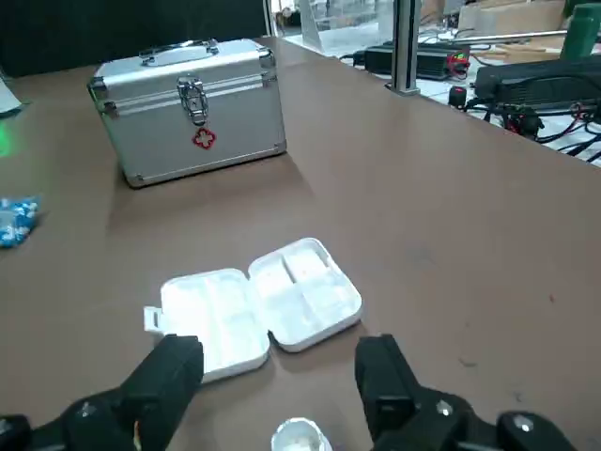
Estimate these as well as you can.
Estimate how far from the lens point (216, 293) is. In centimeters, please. about 32.5 cm
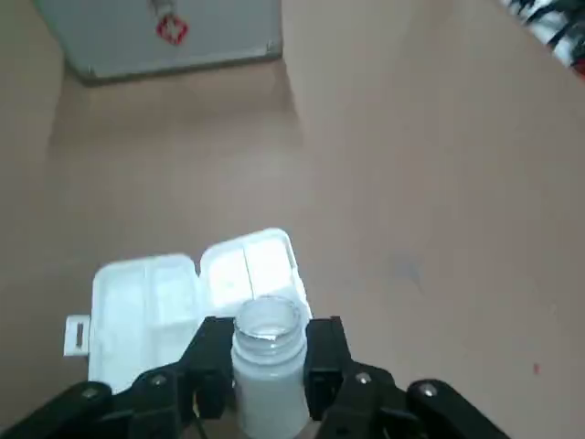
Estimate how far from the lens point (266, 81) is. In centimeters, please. about 42.0 cm
